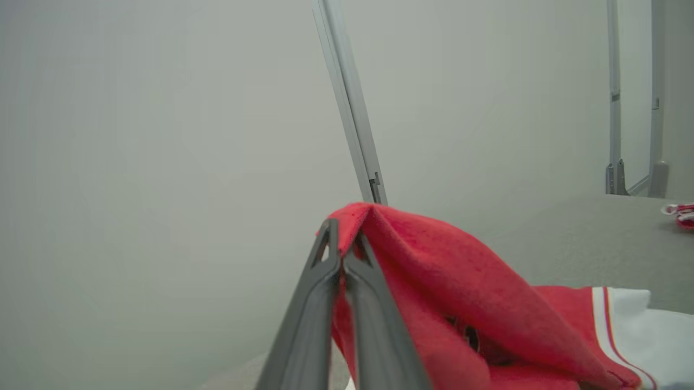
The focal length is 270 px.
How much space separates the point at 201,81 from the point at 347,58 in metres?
0.32

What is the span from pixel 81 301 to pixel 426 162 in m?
0.84

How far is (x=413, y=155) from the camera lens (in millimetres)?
724

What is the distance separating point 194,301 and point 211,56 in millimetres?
512

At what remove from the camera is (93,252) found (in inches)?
19.17

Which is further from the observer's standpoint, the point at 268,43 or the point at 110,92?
the point at 268,43

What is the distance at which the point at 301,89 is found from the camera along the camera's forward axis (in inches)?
23.13

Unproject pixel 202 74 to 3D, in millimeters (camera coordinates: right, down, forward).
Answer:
(-284, -259, 510)

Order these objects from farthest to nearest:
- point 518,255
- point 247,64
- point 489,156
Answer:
point 489,156 > point 247,64 > point 518,255

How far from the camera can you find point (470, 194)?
812 millimetres

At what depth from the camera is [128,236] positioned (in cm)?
50.5

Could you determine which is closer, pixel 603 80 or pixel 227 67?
pixel 227 67

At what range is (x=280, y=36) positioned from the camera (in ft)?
1.81

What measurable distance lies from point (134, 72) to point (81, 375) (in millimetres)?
617

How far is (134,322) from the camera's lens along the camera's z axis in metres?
0.53

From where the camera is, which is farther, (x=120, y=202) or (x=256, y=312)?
(x=256, y=312)

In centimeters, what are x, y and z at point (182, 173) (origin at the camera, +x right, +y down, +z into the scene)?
(-33.0, -6.8, 52.4)

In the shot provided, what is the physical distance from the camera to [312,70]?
1.934ft

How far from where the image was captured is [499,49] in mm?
768

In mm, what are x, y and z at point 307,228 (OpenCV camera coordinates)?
(-96, 52, 642)

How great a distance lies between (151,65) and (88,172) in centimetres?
22.8

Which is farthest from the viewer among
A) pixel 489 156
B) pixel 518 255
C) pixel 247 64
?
pixel 489 156

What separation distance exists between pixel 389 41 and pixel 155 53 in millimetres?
506
